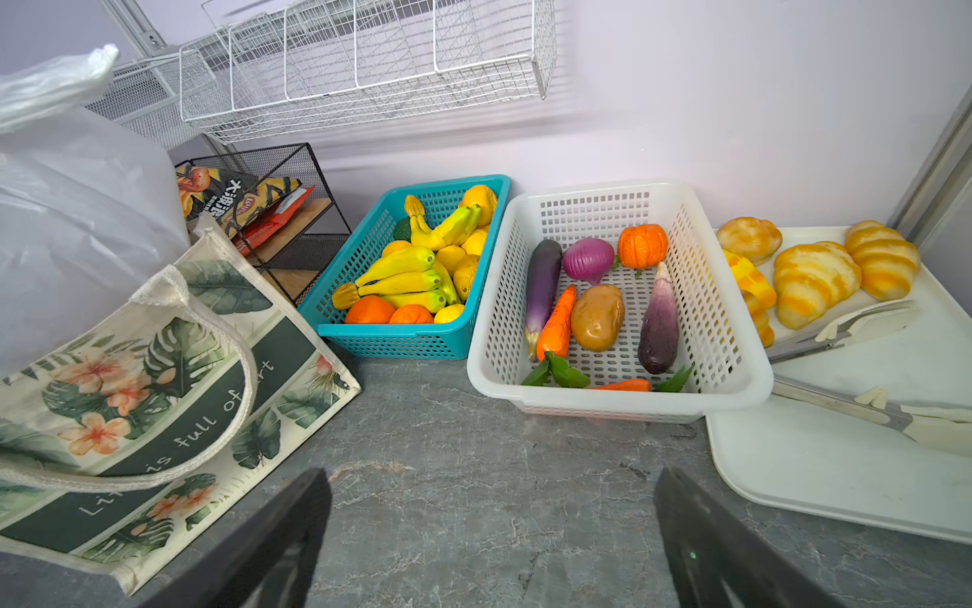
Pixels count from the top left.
Q1. how far in front of the tool tip is the handle at x=163, y=290, along the approach
Measure in m.
A1. around 0.202 m

Q2. The white plastic bag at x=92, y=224 within 0.7 m of the fingers' ends? Write 1 for yes and 0 for no.
A2. 1

Q3. Should you shift left or right to be lined up with the handle at x=163, y=290?
A3. left

